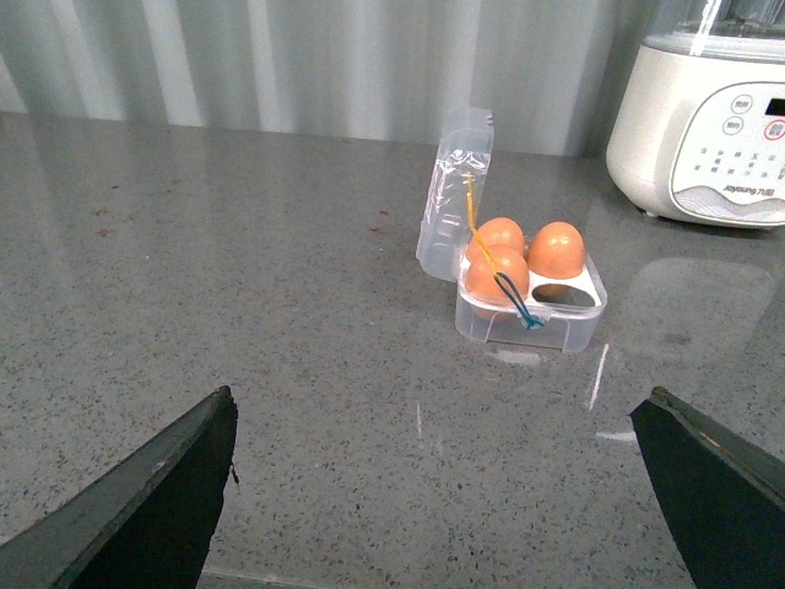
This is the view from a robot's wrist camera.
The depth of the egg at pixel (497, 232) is 35 centimetres.
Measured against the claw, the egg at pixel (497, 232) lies right.
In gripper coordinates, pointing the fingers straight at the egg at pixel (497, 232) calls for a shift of 7 centimetres right and 6 centimetres down.
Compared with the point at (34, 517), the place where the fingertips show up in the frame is higher.
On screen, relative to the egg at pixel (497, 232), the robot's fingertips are lower.
